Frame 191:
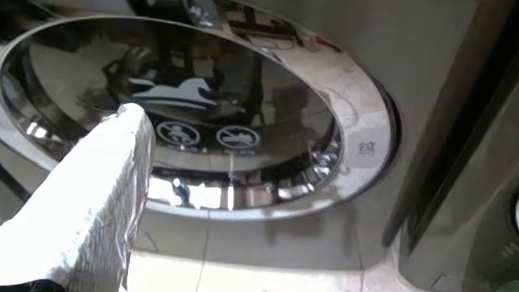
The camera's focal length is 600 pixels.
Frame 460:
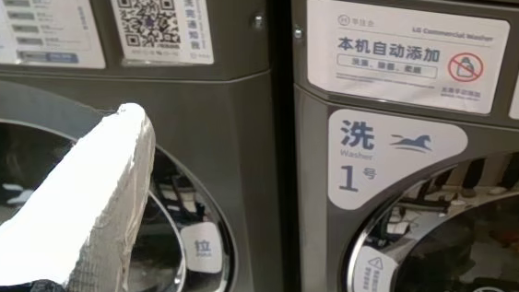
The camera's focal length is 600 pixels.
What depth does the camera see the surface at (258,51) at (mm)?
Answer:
671 millimeters
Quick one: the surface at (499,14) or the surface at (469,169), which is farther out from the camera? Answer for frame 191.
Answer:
the surface at (469,169)
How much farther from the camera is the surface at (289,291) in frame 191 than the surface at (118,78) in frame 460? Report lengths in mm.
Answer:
539 millimeters
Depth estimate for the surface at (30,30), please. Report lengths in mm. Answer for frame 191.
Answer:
631 millimeters
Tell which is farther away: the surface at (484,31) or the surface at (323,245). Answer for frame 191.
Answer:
the surface at (323,245)
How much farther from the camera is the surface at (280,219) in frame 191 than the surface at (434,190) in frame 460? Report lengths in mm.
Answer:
311 millimeters
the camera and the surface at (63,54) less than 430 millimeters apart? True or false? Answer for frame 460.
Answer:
false
